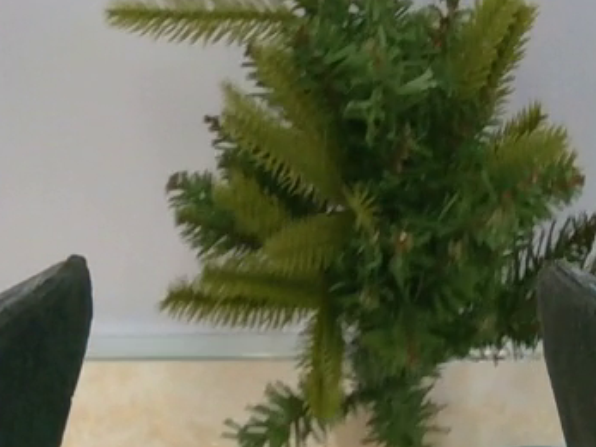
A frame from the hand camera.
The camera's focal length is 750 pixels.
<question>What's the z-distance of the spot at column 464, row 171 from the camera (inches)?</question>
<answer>11.6 inches or so.</answer>
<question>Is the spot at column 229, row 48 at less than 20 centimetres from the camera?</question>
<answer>No</answer>
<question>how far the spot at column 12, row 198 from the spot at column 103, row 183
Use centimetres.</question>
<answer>7.4 centimetres or so.</answer>
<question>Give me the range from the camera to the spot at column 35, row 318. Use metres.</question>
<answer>0.122 metres or so.</answer>
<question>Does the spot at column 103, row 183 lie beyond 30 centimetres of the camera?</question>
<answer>Yes</answer>
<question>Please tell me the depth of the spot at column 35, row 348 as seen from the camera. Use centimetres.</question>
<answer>The spot at column 35, row 348 sits about 12.2 centimetres away.</answer>
